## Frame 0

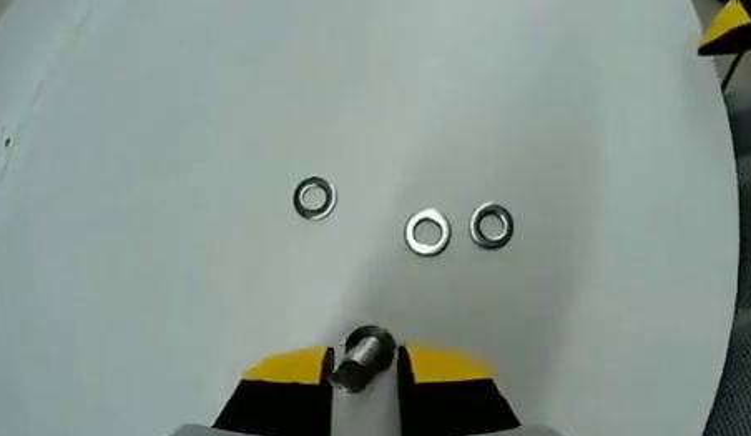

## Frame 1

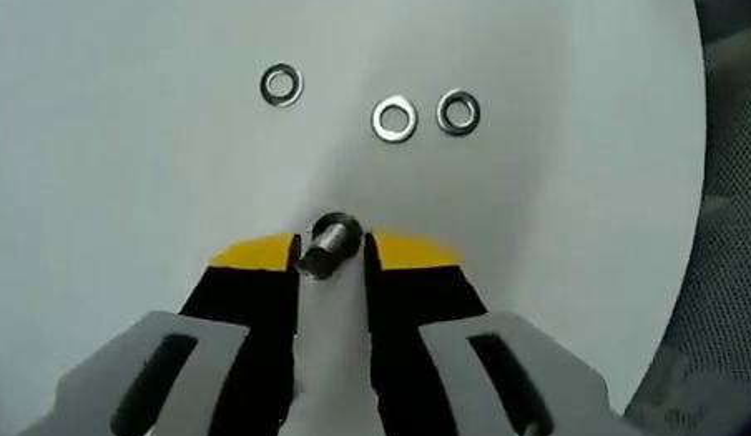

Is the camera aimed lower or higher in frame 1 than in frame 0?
lower
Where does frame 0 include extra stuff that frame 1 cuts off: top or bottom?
top
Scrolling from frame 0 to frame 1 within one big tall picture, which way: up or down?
down
